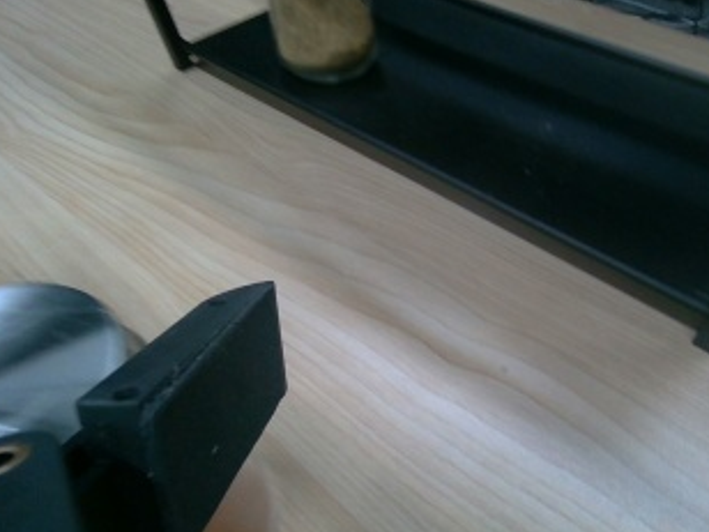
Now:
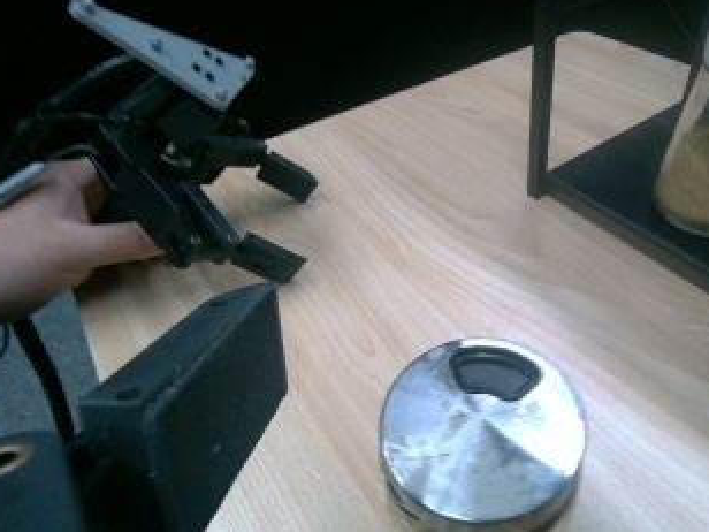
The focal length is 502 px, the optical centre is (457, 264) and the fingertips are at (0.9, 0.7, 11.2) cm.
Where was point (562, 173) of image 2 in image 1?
[208, 43]
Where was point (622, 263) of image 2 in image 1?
[252, 119]
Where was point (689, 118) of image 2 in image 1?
out of view
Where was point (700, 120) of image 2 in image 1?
out of view
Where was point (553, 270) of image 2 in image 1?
[178, 133]
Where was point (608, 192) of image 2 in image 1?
[248, 54]
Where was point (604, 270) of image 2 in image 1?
[231, 127]
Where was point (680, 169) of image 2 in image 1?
[281, 15]
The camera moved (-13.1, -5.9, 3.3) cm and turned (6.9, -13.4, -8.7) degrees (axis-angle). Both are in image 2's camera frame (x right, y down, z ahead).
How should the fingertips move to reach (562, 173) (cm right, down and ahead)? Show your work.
Same point in image 1: (208, 43)
Lens distortion: small
With the camera's turn undone = (208, 43) rotated by (-6.9, 13.4, 8.7) degrees = (375, 103)
Shift in x = 375 − 562 = -187 px
Pixels from centre = 375 − 457 = -82 px
Depth = (focal length × move right − pixels from centre × move ahead) ÷ shift = (502 × (-13.1) − (-82) × 3.3) ÷ (-187) = (-6576.2 − (-270.6)) ÷ (-187) = -6305.6 ÷ (-187) = 33.7 cm
Right of the camera = (x − centre x) × depth ÷ focal length = (562 − 457) × 33.7 ÷ 502 = 7.0 cm
Down from the camera = (y − centre y) × depth ÷ focal length = (173 − 264) × 33.7 ÷ 502 = -6.1 cm
From the fingertips = (right, down, depth) − fingertips = (7.0, -6.1, 33.7) − (0.9, 0.7, 11.2) = (6.1, -6.8, 22.5) cm
Between the fingers? no
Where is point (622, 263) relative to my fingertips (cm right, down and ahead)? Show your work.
Same point in image 1: (252, 119)
Lens distortion: small
With the camera's turn undone = (252, 119) rotated by (-6.9, 13.4, 8.7) degrees = (400, 171)
Shift in x = 400 − 622 = -222 px
Pixels from centre = 400 − 457 = -57 px
Depth = (focal length × move right − pixels from centre × move ahead) ÷ shift = (502 × (-13.1) − (-57) × 3.3) ÷ (-222) = (-6576.2 − (-188.1)) ÷ (-222) = -6388.1 ÷ (-222) = 28.8 cm
Right of the camera = (x − centre x) × depth ÷ focal length = (622 − 457) × 28.8 ÷ 502 = 9.5 cm
Down from the camera = (y − centre y) × depth ÷ focal length = (263 − 264) × 28.8 ÷ 502 = -0.1 cm
From the fingertips = (right, down, depth) − fingertips = (9.5, -0.1, 28.8) − (0.9, 0.7, 11.2) = (8.6, -0.8, 17.6) cm
Between the fingers? no
